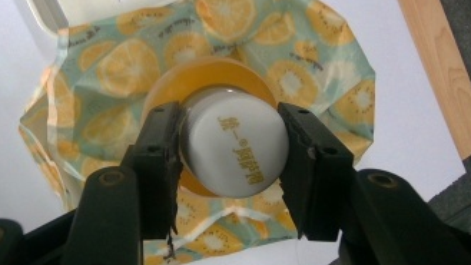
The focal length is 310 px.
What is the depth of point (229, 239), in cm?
25.8
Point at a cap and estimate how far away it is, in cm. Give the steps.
Position in the image: (234, 136)
Edges: (181, 142), (287, 142)
Size in pixels = 287 - 181 = 106 px
True size ≈ 3.1 cm
Depth = focal length * true size / size in pixels = 310 * 3.1 / 106 = 9.1 cm
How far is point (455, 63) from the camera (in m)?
0.39
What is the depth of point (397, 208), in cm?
6.1
